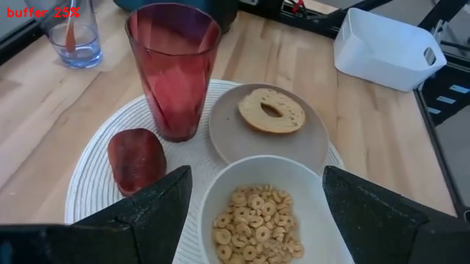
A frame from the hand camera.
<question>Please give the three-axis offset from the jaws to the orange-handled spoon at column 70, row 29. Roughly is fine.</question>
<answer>left 250mm; up 81mm; forward 270mm</answer>
